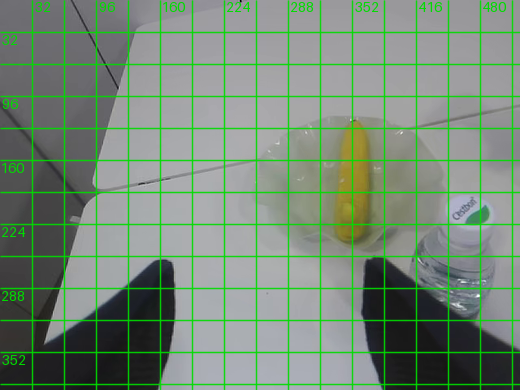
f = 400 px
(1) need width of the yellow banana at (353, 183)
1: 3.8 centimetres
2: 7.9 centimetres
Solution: 1
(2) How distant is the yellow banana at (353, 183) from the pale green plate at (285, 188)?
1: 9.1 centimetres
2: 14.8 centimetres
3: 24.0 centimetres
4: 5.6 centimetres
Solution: 1
